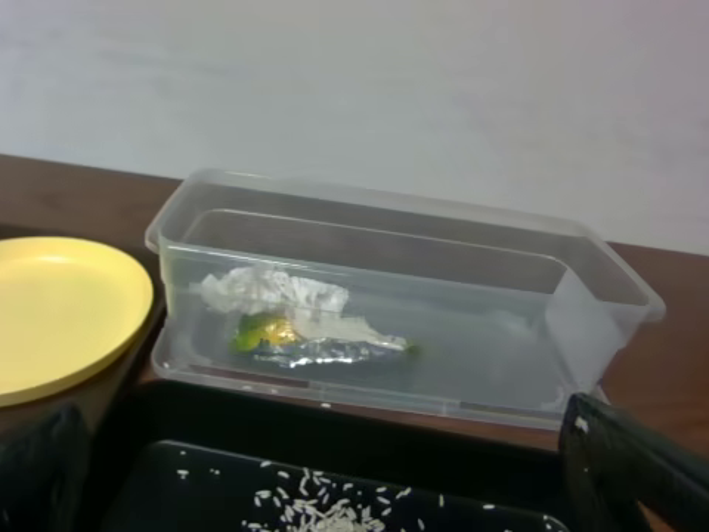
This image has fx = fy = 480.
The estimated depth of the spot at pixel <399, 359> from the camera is 0.36 m.
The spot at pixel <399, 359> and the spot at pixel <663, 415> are 0.20 m apart.
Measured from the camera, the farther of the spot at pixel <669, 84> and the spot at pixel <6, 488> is the spot at pixel <669, 84>.
